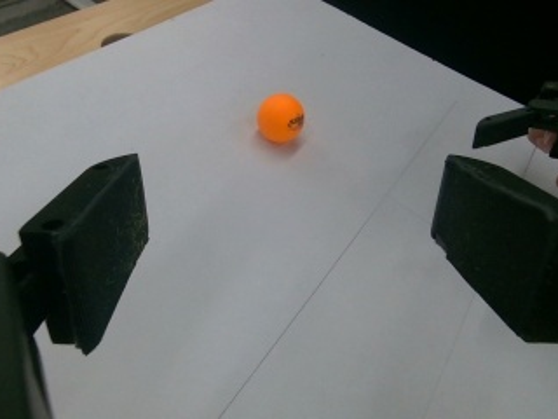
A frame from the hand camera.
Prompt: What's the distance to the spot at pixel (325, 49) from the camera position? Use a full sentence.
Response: Looking through the camera, the spot at pixel (325, 49) is about 44.1 cm away.

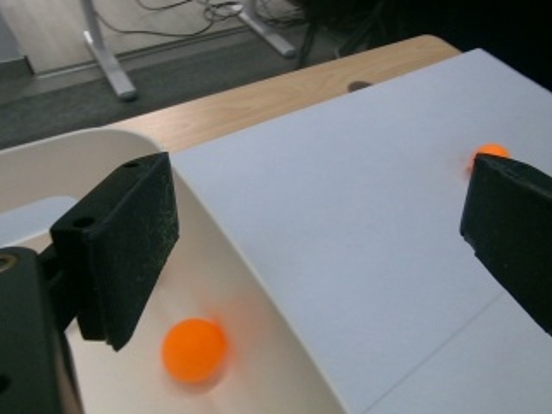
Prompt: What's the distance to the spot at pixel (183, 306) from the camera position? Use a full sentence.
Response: Looking through the camera, the spot at pixel (183, 306) is about 28.4 cm away.

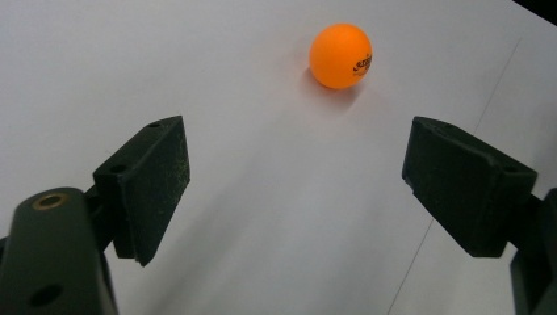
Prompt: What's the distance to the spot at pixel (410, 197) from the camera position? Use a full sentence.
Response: Looking through the camera, the spot at pixel (410, 197) is about 17.3 cm away.

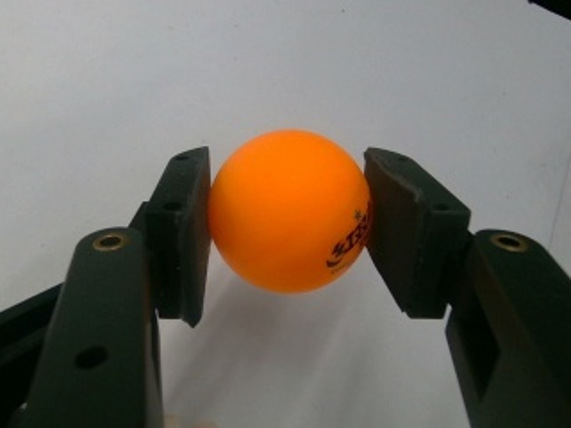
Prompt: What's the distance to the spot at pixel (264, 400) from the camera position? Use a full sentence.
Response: Looking through the camera, the spot at pixel (264, 400) is about 12.4 cm away.

